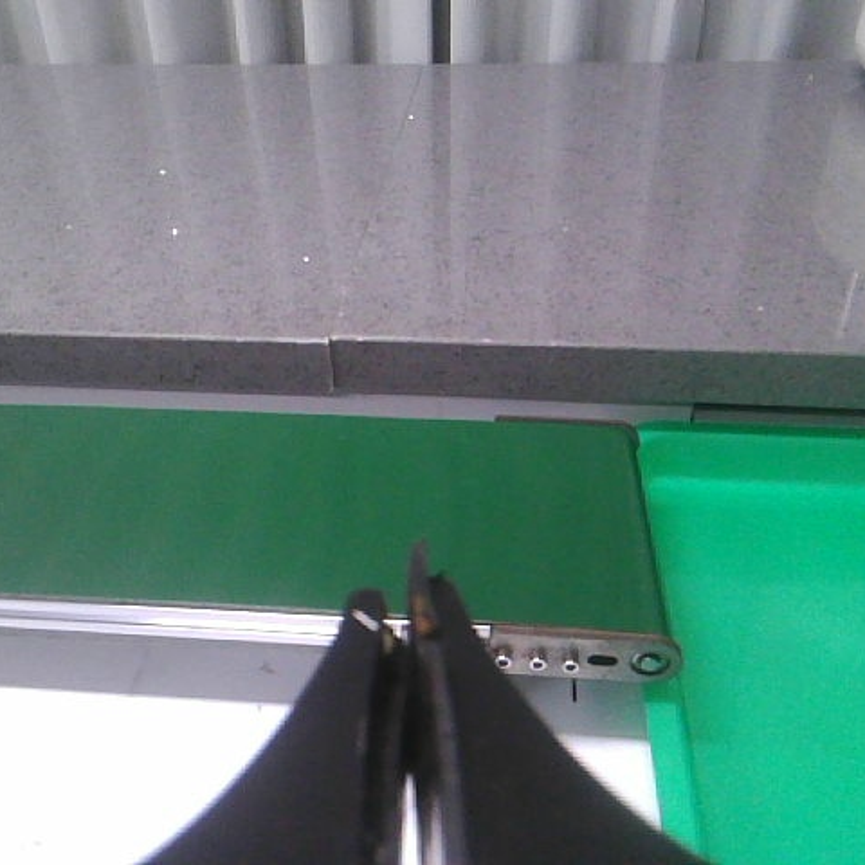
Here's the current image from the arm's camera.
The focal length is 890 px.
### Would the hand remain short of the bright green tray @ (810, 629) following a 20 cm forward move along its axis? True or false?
True.

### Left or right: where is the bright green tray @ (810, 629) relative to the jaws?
Right.

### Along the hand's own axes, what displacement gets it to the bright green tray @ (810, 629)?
Right 21.6 cm, down 20.0 cm and forward 30.2 cm.

